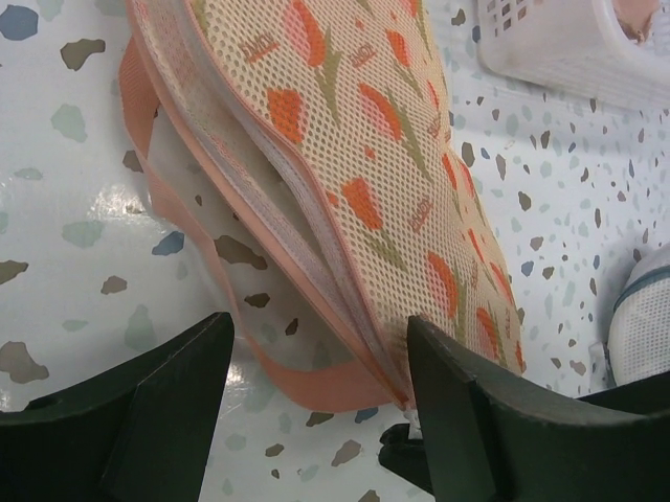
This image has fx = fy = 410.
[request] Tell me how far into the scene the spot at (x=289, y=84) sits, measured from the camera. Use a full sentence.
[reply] The distance from the camera to the spot at (x=289, y=84) is 6.1 inches.
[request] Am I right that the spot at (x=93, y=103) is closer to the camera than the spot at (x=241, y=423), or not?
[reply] Yes
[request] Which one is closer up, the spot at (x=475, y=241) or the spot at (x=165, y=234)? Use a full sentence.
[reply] Comparing the spot at (x=475, y=241) and the spot at (x=165, y=234), the smaller distance from the camera belongs to the spot at (x=165, y=234).
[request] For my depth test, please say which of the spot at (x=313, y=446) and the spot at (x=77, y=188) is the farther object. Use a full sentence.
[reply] Of the spot at (x=313, y=446) and the spot at (x=77, y=188), the more distant from the viewpoint is the spot at (x=313, y=446).
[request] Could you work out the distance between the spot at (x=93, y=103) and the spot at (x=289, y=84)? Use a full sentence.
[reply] A straight line from the spot at (x=93, y=103) to the spot at (x=289, y=84) would be 3.5 inches long.
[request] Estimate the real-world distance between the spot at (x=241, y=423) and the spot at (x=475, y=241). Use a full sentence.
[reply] The distance separating the spot at (x=241, y=423) and the spot at (x=475, y=241) is roughly 6.1 inches.
